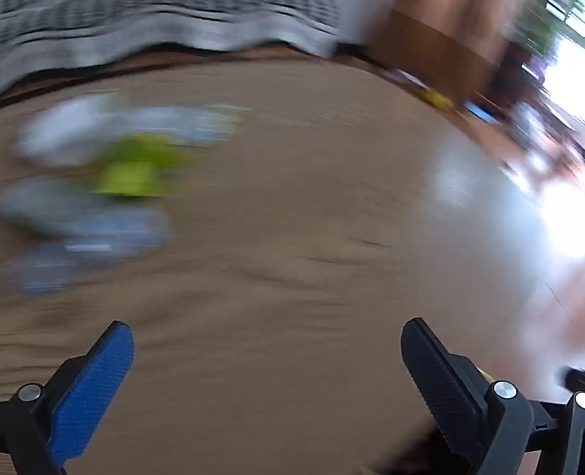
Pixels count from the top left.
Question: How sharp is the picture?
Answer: Most of the scene is blurry, while the gripper's jaws look fairly sharp.

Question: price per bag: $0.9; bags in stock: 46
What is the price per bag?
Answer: $0.9

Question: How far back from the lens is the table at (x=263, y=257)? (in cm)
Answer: 27.3 cm.

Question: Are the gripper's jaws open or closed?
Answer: The jaws are open, with a wide gap between them.

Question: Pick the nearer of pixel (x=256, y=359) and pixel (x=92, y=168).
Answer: Pixel (x=256, y=359).

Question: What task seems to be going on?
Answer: The gripper seems to be approaching some small crumpled items on a wooden surface, perhaps to pick them up.

